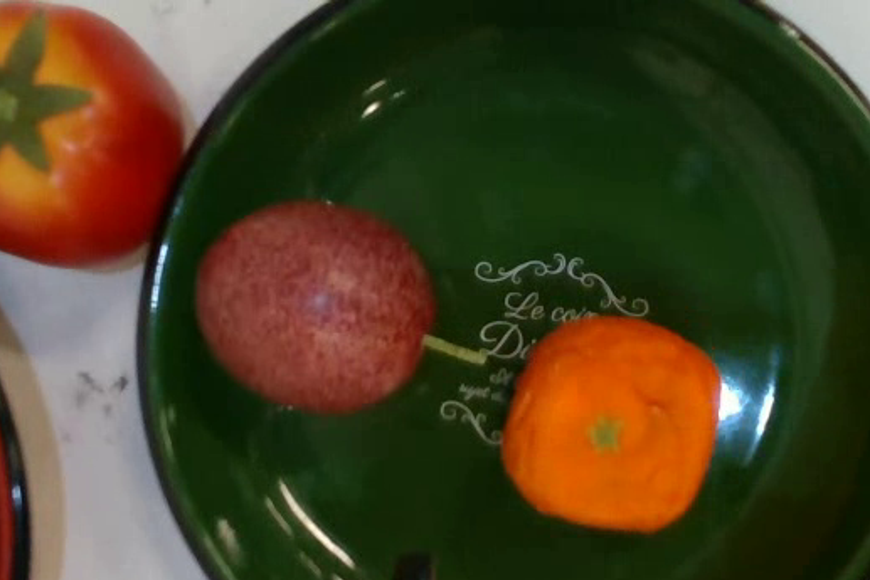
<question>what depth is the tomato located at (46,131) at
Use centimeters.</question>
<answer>27.4 cm.</answer>
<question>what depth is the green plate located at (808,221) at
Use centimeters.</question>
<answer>30.1 cm.</answer>
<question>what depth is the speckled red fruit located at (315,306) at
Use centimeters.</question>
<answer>26.7 cm.</answer>
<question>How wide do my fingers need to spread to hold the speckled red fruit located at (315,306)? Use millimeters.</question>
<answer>64 mm.</answer>
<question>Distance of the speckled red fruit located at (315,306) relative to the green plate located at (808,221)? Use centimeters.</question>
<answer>14.7 cm.</answer>
